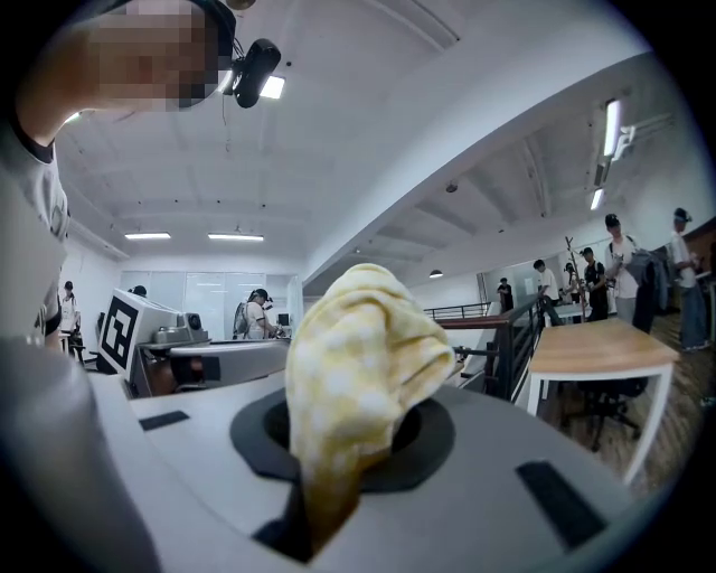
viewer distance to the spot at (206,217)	294 cm.
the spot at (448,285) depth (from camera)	578 cm.
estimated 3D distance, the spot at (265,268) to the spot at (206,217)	185 cm.
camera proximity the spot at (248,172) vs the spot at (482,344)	The spot at (248,172).
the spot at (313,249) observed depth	363 cm.
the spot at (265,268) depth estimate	395 cm.
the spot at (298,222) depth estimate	363 cm.
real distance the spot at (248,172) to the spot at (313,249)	195 cm.
